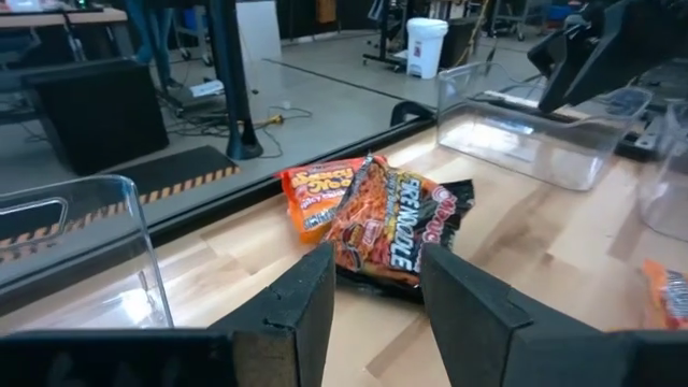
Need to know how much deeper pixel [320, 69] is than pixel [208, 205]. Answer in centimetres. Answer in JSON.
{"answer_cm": 391.8}
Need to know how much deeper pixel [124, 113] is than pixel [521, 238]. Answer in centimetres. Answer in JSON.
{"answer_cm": 173.0}
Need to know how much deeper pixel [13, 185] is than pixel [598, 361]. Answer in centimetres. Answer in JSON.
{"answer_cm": 195.0}
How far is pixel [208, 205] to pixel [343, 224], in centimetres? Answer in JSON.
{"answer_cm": 16.4}
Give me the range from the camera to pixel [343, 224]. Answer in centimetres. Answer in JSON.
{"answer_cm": 31.8}
